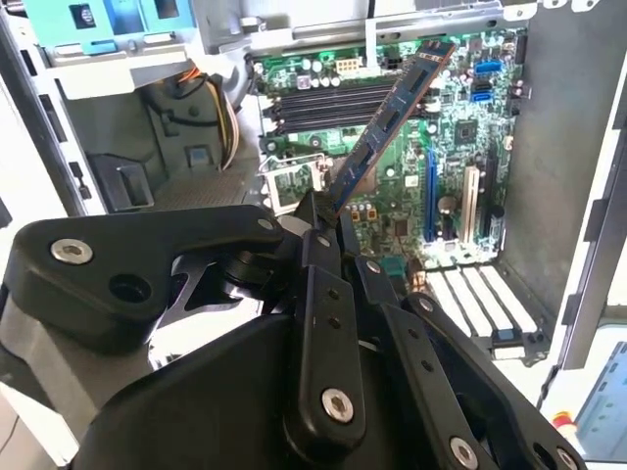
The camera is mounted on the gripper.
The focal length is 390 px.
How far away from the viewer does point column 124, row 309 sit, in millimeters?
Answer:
approx. 65 millimeters
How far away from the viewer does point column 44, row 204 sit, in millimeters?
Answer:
approx. 238 millimeters
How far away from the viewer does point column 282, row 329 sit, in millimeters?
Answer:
approx. 83 millimeters
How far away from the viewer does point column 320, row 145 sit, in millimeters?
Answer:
approx. 382 millimeters
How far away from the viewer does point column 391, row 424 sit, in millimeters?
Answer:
approx. 72 millimeters
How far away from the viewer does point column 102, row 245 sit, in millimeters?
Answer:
approx. 74 millimeters
